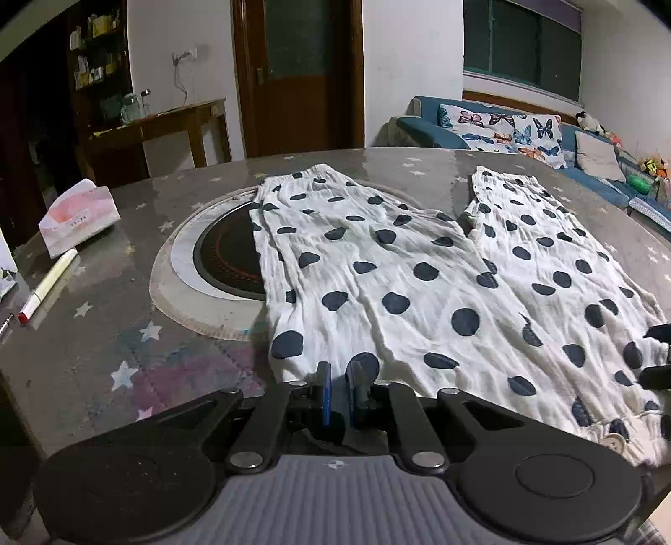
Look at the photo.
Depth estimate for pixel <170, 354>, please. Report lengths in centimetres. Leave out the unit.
19.0
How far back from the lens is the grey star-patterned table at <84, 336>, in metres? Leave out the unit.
0.201
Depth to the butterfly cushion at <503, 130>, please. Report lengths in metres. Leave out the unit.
1.816
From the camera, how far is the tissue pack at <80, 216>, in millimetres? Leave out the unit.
300
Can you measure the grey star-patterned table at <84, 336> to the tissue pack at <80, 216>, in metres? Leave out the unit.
0.213
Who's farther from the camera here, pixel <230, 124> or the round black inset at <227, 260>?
pixel <230, 124>
